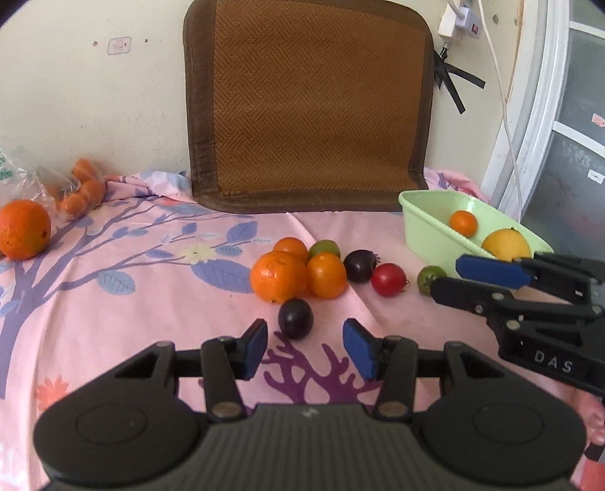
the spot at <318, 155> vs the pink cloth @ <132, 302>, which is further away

That would be the spot at <318, 155>.

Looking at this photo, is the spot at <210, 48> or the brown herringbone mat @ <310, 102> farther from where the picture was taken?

The brown herringbone mat @ <310, 102>, I'd say.

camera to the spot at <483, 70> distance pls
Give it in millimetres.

That's 407 mm.

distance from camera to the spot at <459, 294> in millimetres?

151 mm.

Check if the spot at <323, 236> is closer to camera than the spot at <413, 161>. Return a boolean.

True

